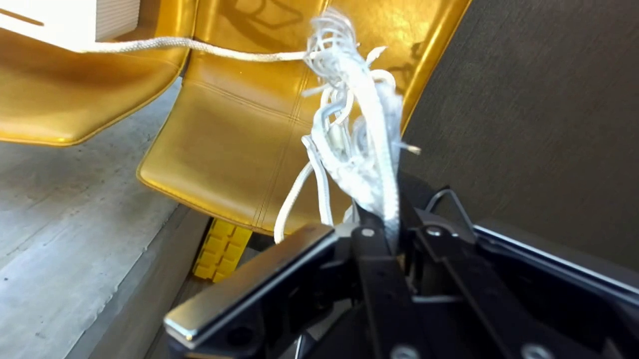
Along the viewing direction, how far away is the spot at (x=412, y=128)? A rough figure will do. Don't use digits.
five feet
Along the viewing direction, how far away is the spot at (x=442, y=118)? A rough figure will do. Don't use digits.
five feet
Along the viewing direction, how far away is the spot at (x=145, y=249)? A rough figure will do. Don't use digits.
two feet
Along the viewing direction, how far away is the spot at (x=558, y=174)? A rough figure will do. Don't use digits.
five feet
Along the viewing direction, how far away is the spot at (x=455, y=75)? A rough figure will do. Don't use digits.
five feet
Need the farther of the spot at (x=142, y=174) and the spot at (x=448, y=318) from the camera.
the spot at (x=142, y=174)
